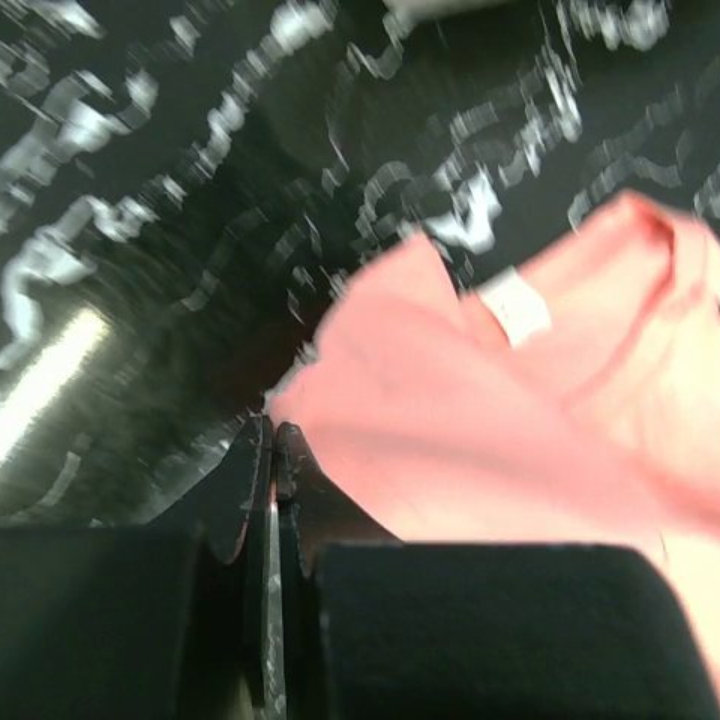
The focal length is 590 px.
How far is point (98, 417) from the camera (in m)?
0.26
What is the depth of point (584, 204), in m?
0.30
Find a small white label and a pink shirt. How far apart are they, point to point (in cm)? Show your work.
Small white label: pixel (524, 315), depth ≈ 28.0 cm
Pink shirt: pixel (606, 426), depth ≈ 28.9 cm
Difference across the image ≈ 7.1 cm
Depth difference = 28.9 - 28.0 = 0.9 cm
Straight-line distance = sqrt(difference across the image^2 + depth difference^2) = sqrt(7.1^2 + 0.9^2) = 7.2 cm
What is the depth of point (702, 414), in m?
0.29
